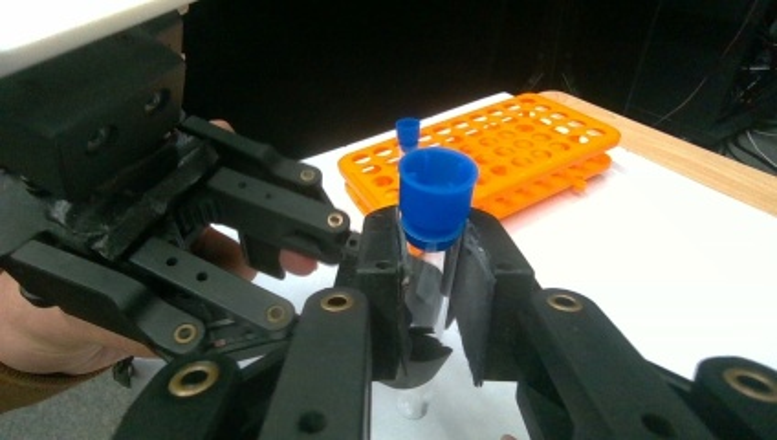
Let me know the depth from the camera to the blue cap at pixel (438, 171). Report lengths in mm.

74 millimetres.

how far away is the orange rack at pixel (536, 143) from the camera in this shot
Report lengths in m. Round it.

0.36 metres.

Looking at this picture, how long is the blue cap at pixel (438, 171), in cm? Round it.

2 centimetres.

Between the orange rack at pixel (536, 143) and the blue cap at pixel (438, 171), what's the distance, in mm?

321 millimetres.

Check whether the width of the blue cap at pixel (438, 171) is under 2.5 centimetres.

Yes.

